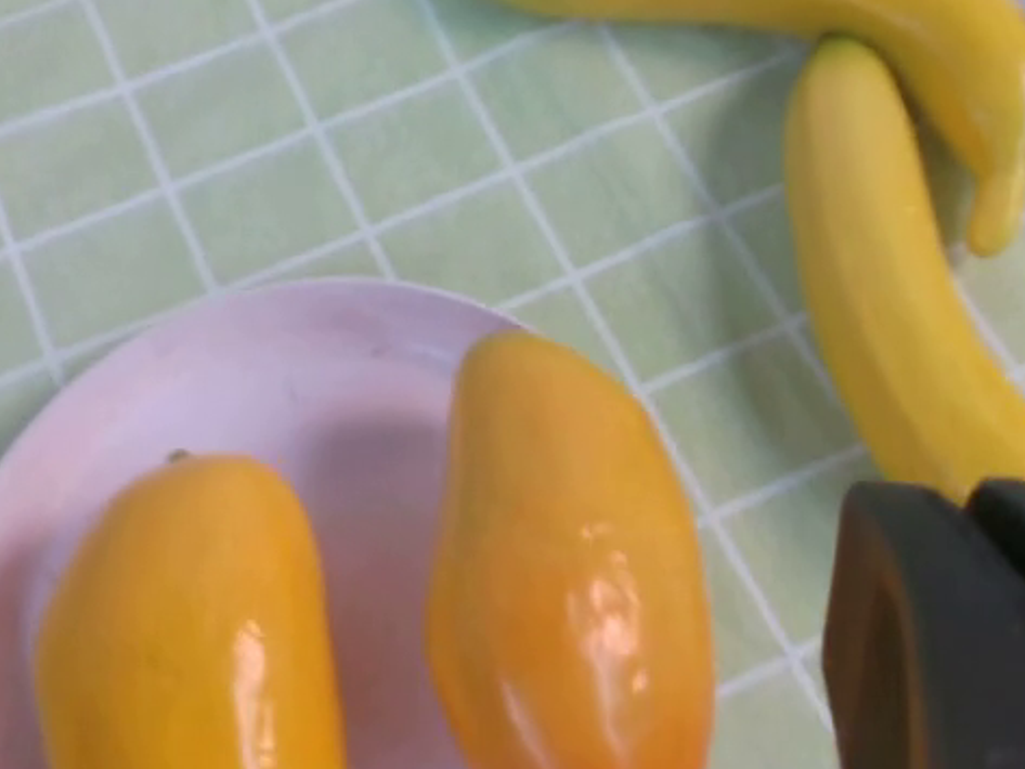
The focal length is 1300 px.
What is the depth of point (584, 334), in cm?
37.1
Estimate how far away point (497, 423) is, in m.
0.296
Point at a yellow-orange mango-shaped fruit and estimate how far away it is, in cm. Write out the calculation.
Position in the image: (568, 620)
Endpoints: (434, 570), (701, 570)
Size in the image = 701 - 434 = 267 px
Real size ≈ 5.7 cm
Depth = focal length × real size / size in the image = 1300 × 5.7 / 267 = 27.8 cm
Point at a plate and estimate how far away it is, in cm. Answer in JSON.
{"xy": [323, 378], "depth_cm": 36.3}
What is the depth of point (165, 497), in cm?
29.3
